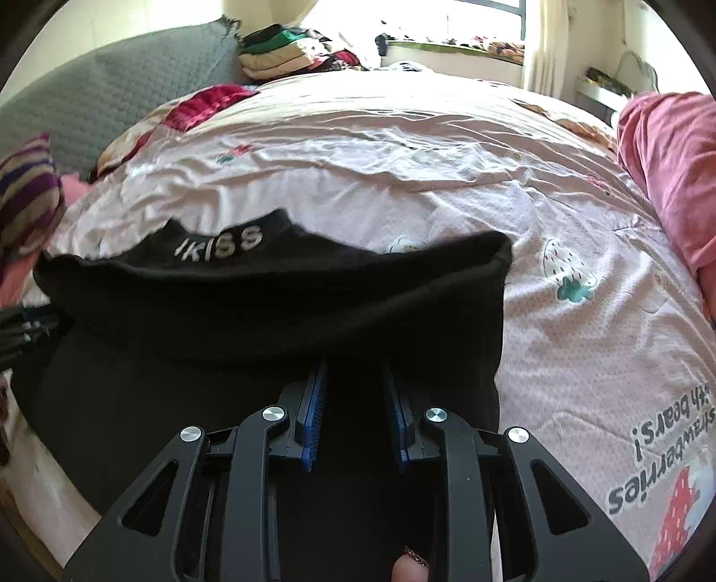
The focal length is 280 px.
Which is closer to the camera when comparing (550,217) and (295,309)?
(295,309)

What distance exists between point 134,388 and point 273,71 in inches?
74.18

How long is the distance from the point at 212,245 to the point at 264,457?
204 millimetres

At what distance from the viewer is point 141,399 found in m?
0.132

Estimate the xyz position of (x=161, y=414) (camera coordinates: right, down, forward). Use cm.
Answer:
(-12.1, 7.5, 12.7)

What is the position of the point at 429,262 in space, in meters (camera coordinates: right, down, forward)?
(0.036, -0.015, 0.129)

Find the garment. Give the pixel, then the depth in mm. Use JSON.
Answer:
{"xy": [287, 296], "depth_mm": 146}

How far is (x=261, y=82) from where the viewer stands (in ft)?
4.307

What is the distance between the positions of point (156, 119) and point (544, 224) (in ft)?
3.614

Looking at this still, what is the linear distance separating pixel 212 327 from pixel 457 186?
25.8 centimetres

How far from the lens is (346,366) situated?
0.122 metres

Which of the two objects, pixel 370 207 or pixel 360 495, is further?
pixel 370 207

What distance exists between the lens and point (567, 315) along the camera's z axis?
0.146 m

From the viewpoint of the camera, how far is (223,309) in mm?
153

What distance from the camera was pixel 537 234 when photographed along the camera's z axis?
196 millimetres

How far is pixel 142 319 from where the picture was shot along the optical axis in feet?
0.542

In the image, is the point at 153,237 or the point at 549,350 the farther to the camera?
the point at 153,237

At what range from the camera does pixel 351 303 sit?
0.137 meters
